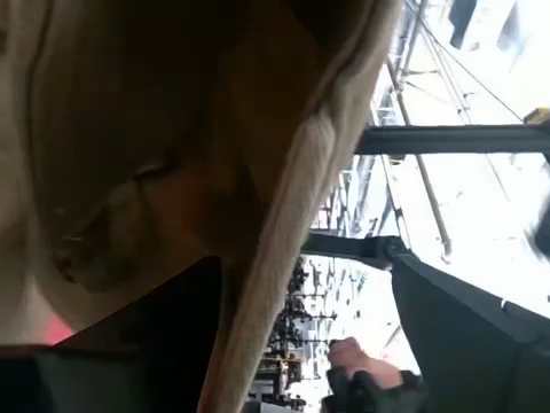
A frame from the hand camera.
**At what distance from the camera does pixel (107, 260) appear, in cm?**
13.0

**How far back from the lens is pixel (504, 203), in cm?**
320.1

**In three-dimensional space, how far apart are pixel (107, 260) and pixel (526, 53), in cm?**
388.1

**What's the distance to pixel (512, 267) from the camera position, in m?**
3.110

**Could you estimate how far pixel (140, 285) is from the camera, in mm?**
128

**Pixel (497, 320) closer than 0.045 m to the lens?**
No.

